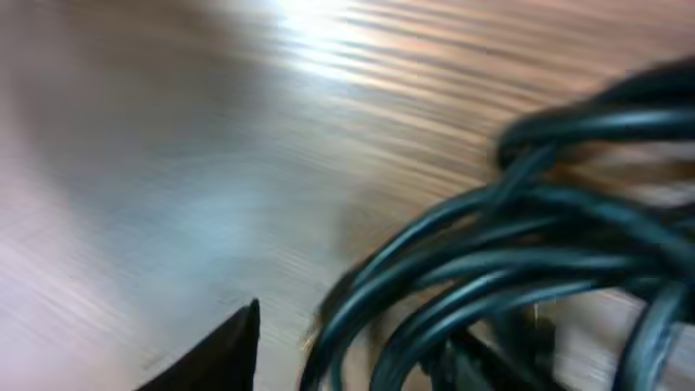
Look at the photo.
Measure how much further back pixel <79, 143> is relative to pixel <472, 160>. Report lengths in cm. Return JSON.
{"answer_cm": 5.3}
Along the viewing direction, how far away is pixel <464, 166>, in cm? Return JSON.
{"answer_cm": 9.2}
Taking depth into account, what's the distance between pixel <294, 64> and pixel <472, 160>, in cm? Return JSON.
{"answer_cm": 5.6}
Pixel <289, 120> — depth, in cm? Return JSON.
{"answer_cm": 10.7}
